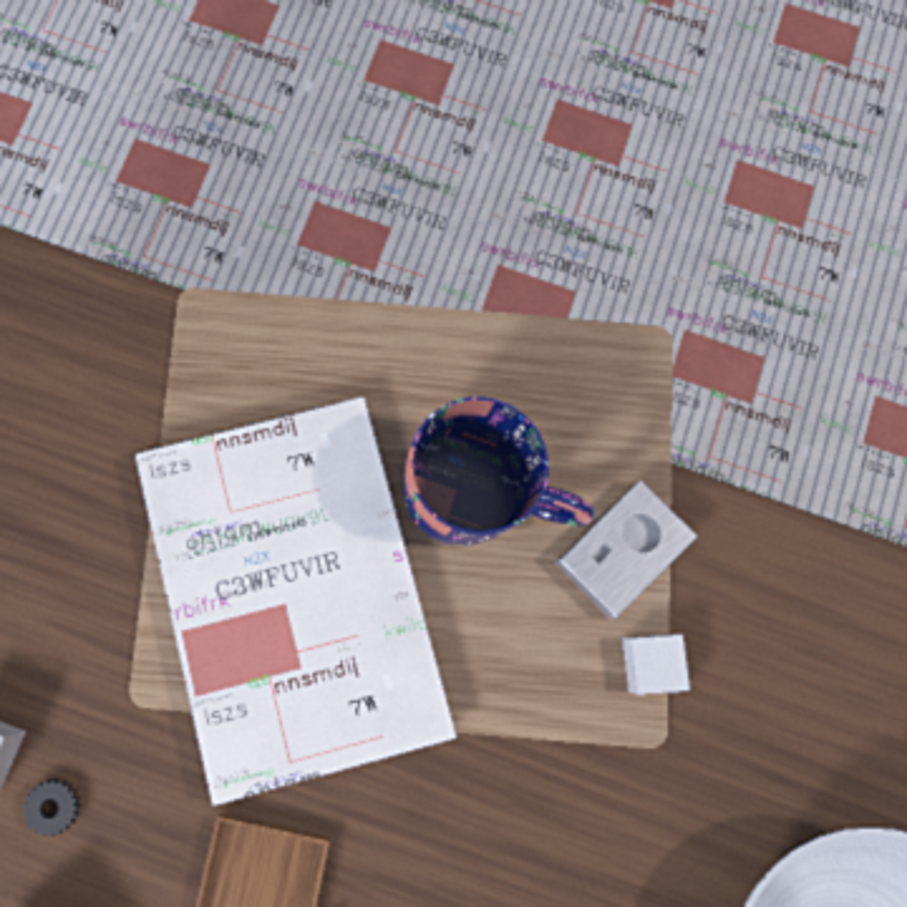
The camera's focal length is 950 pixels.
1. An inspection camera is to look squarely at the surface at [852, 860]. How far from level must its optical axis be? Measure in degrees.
about 44°
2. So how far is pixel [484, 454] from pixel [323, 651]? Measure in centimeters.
about 14.7 centimeters
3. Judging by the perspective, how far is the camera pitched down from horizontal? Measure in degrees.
about 77°
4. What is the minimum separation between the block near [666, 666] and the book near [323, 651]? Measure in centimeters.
about 10.3 centimeters
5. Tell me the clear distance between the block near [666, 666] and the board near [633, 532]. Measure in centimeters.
about 1.3 centimeters
